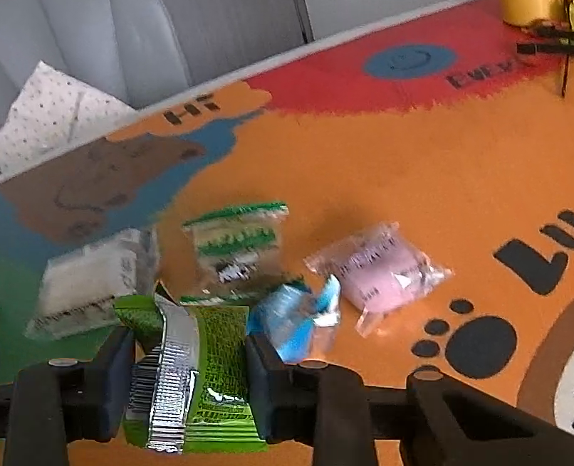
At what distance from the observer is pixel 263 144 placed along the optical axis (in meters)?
0.414

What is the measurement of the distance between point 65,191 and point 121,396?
362mm

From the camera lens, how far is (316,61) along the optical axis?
1.766 ft

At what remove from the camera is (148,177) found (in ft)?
1.350

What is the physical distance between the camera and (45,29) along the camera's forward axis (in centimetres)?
95.3

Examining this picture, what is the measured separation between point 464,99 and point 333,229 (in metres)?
0.184

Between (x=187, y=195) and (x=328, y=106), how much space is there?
0.149 m

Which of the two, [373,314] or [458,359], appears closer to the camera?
[458,359]

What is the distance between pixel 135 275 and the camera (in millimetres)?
274

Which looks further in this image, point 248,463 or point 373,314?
point 373,314

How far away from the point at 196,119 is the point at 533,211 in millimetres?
312

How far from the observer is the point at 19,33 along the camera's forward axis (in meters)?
0.928

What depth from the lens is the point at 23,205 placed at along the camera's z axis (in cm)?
42.5

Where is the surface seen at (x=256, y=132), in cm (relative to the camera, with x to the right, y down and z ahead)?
(-2.4, -8.2, 43.2)

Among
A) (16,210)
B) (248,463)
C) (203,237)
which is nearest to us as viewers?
(248,463)

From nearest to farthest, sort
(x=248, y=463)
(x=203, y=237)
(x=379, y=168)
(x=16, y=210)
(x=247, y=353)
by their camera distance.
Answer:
(x=247, y=353) < (x=248, y=463) < (x=203, y=237) < (x=379, y=168) < (x=16, y=210)

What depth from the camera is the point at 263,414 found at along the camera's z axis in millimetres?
100

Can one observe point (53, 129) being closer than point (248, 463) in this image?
No

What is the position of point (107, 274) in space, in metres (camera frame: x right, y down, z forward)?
(-0.097, 0.023, 0.278)

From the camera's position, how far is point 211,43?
1.915m

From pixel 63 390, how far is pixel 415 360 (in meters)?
0.173

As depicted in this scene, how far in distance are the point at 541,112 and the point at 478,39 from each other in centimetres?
17.4

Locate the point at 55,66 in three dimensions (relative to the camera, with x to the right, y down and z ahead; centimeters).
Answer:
(-46.2, -34.1, 97.5)
